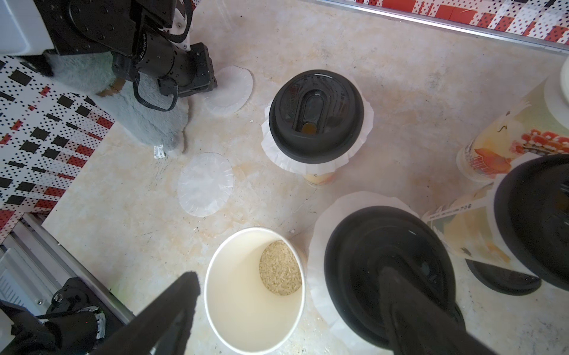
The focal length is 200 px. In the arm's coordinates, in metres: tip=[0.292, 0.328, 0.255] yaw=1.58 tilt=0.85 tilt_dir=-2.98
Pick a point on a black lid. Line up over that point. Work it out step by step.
Black lid: pixel (317, 107)
Spot straight below the gripper: (302, 276)
Error right in the picture ≈ 0.019 m
Error up in the picture ≈ 0.131 m
Picture right, in the arm's axes = (cos(yaw), sin(yaw)) = (cos(1.58), sin(1.58)) = (-0.009, 1.000)
Picture up, in the arm's axes = (-sin(yaw), cos(yaw)) = (-1.000, -0.009)
Move = error right × picture right + error up × picture up = 0.019 × (-0.009, 1.000) + 0.131 × (-1.000, -0.009) = (-0.131, 0.018) m
Target = tip + move = (0.292, 0.328) + (-0.131, 0.018) = (0.161, 0.346) m
Length of the move = √((-0.131)² + 0.018²) = 0.132 m
Lined up to begin with (within 0.02 m)? 0.132 ≥ 0.02, so no
